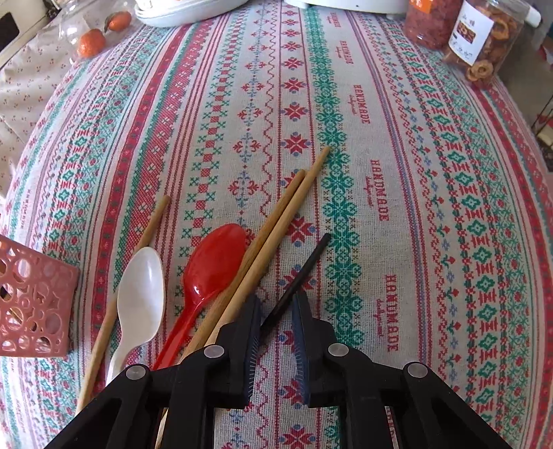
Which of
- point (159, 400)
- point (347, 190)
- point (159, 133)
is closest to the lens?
point (159, 400)

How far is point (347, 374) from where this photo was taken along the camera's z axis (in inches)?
2.68

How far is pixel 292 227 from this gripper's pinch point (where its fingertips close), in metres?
0.041

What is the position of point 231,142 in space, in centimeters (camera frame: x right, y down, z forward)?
(-3.1, -5.9, 15.9)

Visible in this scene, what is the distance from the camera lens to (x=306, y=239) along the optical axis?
0.136 metres

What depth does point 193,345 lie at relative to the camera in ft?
0.385

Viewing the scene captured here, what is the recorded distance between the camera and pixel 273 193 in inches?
5.71

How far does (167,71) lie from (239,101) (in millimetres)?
98

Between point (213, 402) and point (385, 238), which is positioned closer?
point (213, 402)

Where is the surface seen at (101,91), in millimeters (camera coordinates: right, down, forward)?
(-193, -154, 197)

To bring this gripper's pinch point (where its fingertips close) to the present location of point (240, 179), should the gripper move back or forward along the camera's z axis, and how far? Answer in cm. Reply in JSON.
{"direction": "forward", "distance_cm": 2.0}

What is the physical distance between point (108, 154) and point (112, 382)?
0.582 ft

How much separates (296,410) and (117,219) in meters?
0.160

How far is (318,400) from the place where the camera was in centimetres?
6.7

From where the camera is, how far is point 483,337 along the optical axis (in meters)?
0.106

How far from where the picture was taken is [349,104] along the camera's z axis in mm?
163

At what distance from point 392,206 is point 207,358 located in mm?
123

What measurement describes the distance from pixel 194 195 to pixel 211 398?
0.116m

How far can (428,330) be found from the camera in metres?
0.113

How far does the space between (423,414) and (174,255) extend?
139 mm

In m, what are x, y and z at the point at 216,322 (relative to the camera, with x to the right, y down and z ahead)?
(-0.031, 0.046, 0.121)

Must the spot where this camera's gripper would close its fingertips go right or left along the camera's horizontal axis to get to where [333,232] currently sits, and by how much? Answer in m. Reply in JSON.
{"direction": "right", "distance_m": 0.029}

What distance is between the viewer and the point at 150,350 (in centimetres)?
12.1

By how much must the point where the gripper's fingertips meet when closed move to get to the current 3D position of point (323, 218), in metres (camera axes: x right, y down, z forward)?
(0.024, -0.044, 0.009)

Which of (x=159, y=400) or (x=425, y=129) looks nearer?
(x=159, y=400)

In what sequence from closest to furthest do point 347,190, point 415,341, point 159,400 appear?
1. point 159,400
2. point 415,341
3. point 347,190

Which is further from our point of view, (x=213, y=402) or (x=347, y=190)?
(x=347, y=190)
